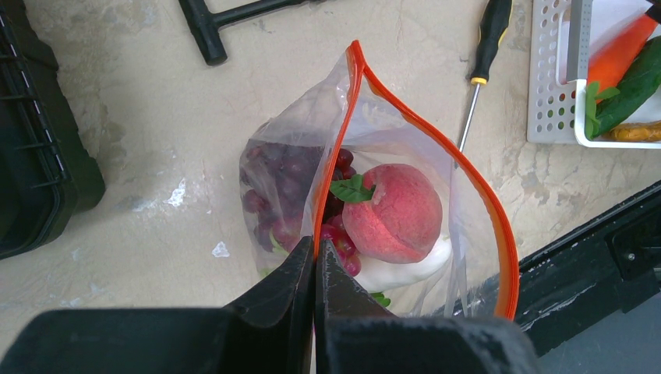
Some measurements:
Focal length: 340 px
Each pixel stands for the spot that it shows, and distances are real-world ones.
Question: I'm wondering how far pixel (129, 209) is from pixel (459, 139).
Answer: Roughly 36.1 cm

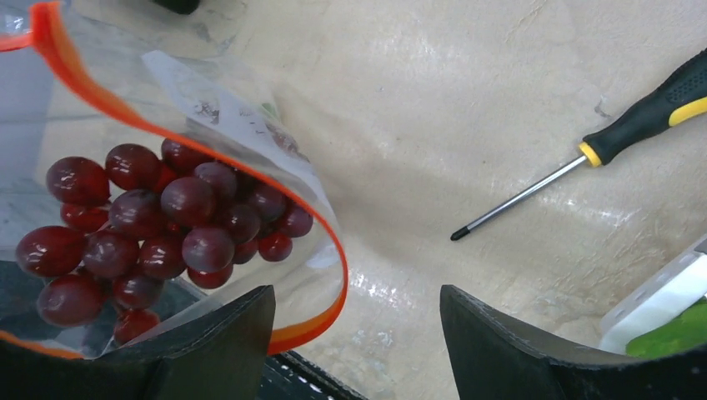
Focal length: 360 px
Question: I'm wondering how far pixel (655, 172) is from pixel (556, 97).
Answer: Roughly 7.4 cm

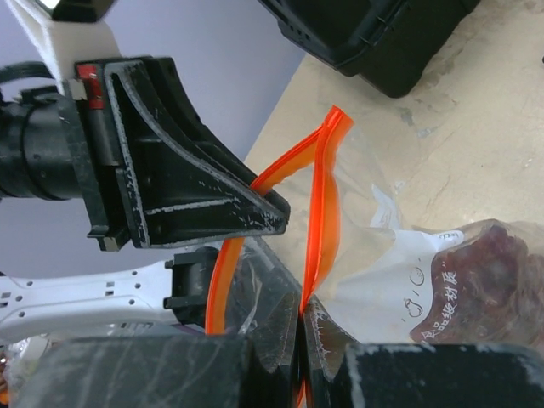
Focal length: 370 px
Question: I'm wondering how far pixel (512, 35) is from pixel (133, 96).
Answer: Roughly 39.5 cm

